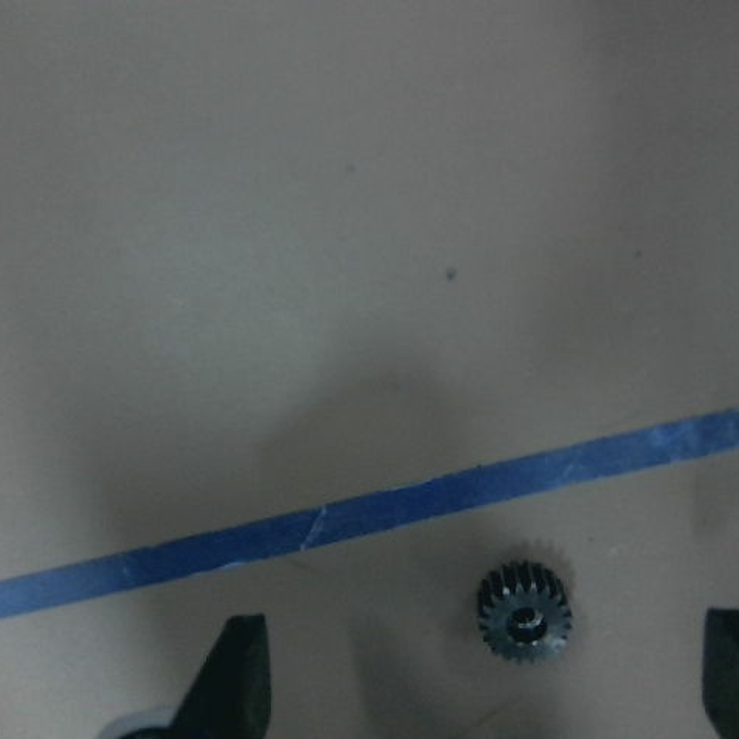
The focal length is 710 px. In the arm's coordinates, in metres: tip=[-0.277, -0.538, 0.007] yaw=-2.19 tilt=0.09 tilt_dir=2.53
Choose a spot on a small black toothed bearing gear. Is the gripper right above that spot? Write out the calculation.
Small black toothed bearing gear: at (522, 607)
Going straight down, the gripper lands at: (477, 601)
Gap right in the picture ≈ 0.011 m
Gap up in the picture ≈ -0.001 m
Picture right, in the arm's axes = (cos(yaw), sin(yaw)) = (cos(-2.19), sin(-2.19)) = (-0.580, -0.814)
Picture up, in the arm's axes = (-sin(yaw), cos(yaw)) = (0.814, -0.580)
Move = gap right × picture right + gap up × picture up = 0.011 × (-0.580, -0.814) + (-0.001) × (0.814, -0.580) = (-0.007, -0.008) m
Goal = tip + move = (-0.277, -0.538) + (-0.007, -0.008) = (-0.284, -0.546) m
Length of the move = √((-0.007)² + (-0.008)²) = 0.011 m
Lined up (within 0.02 m)? 0.011 < 0.02, so yes
